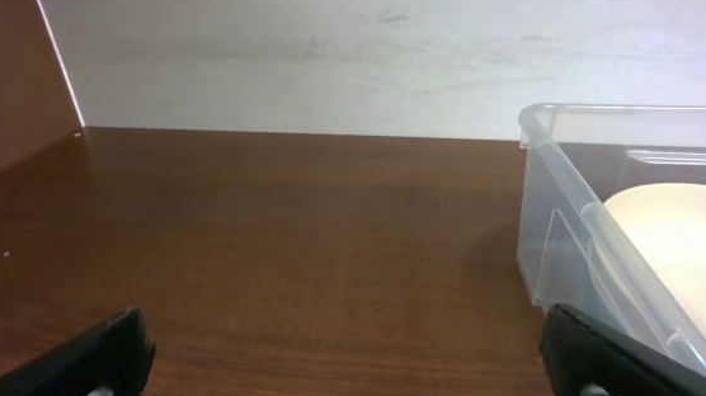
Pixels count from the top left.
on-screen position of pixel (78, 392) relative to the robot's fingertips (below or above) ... Below.
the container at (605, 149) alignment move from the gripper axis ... 21.1 centimeters to the right, then 5.2 centimeters down.
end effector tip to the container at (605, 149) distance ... 32.8 centimeters.
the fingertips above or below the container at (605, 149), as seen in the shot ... Below.
